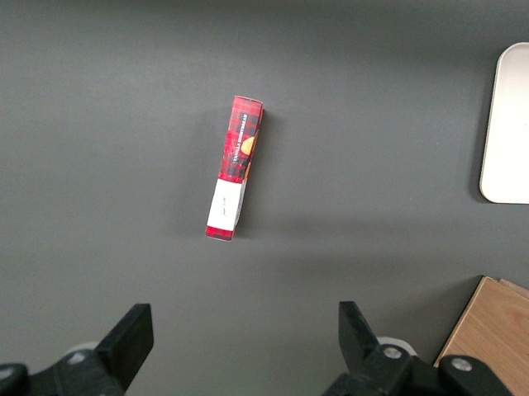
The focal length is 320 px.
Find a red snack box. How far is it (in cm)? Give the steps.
Pixel: (235, 169)
Opposite edges: (219, 238), (250, 98)
Size in the image = √((250 − 219)² + (238 − 98)²) = 143 px
Physical size ≈ 22.3 cm
Depth = focal length × physical size / size in the image = 320 × 22.3 / 143 = 49.9 cm
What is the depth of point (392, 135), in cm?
53.7
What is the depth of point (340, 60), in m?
0.513
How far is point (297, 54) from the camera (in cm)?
51.0
